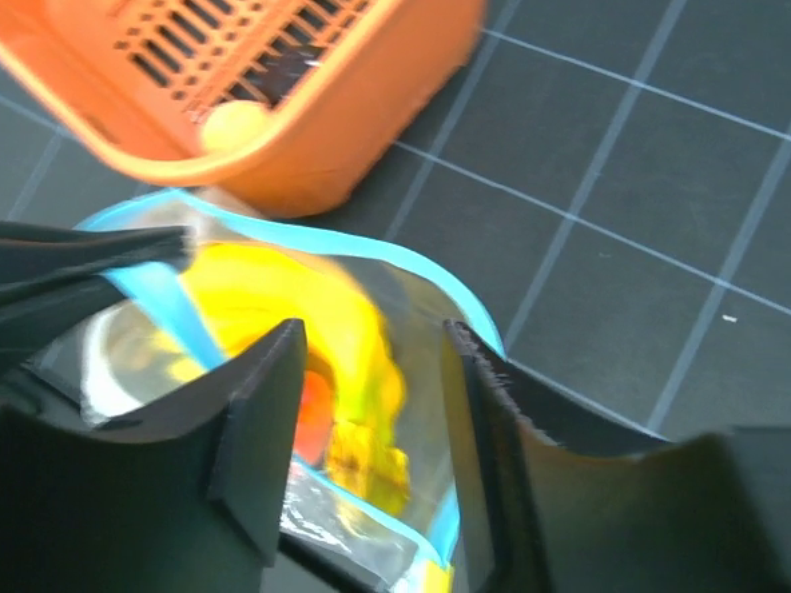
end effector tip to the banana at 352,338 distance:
10 centimeters
